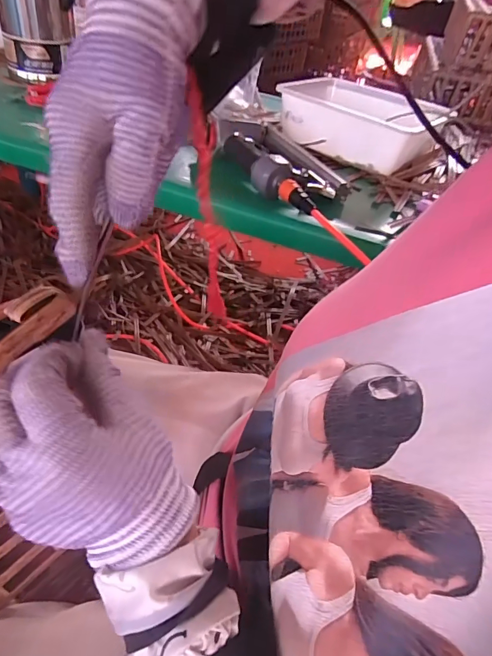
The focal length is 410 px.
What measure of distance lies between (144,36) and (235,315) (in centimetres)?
100.8

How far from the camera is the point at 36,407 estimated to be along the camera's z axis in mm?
147

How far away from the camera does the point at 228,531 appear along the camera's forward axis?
0.778ft

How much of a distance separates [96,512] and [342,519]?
3.83 inches

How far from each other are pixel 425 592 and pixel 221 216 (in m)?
0.57

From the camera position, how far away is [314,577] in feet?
0.51

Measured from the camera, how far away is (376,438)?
0.520 feet

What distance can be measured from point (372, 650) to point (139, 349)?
0.92 metres

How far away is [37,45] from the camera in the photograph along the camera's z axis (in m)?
0.89

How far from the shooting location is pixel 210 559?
0.17m

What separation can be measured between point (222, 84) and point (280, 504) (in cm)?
25.0

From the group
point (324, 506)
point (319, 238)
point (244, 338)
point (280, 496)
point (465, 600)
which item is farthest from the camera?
point (244, 338)

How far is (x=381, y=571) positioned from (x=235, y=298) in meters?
1.13

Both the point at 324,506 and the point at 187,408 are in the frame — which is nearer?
the point at 324,506

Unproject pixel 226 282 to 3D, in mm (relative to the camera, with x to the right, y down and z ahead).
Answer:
(-72, -118, 1287)

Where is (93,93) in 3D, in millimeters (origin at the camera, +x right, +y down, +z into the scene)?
(-71, -102, 193)

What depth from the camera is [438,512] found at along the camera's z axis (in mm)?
131

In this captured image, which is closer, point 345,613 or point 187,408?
point 345,613

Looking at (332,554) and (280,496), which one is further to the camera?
(280,496)

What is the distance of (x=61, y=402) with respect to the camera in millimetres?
152

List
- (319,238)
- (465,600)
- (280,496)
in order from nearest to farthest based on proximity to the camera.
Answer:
(465,600) < (280,496) < (319,238)

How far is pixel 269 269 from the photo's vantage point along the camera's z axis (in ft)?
4.62

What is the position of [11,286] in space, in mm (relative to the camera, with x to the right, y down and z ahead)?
(-659, -102, 1093)
